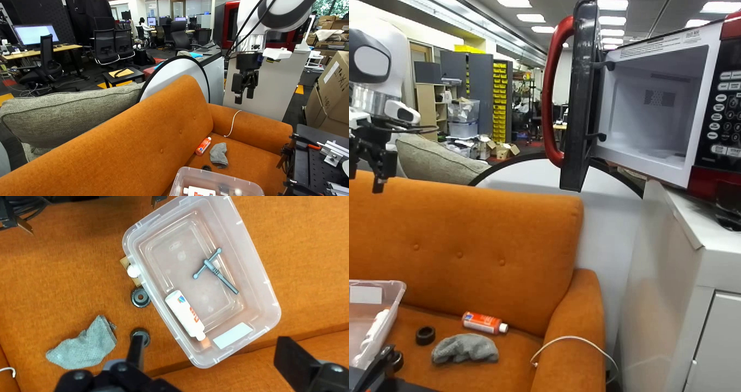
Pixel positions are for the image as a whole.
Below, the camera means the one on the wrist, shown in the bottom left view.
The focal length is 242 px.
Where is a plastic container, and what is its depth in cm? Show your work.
Position in the image: (245, 259)
Opposite edges: (152, 302), (256, 252)
Apparent span = √((256 - 152)² + (302 - 252)²) = 115 px
Physical span ≈ 28.2 cm
Depth = focal length × physical span / apparent span = 242 × 28.2 / 115 = 59.3 cm
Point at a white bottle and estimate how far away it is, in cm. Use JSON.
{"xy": [184, 312], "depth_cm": 67.2}
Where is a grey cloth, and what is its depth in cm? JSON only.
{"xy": [85, 346], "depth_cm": 66.4}
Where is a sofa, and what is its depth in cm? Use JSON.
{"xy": [64, 278], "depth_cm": 65.1}
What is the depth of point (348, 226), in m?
0.778
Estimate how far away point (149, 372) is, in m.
0.746
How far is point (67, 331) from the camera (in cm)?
67.8
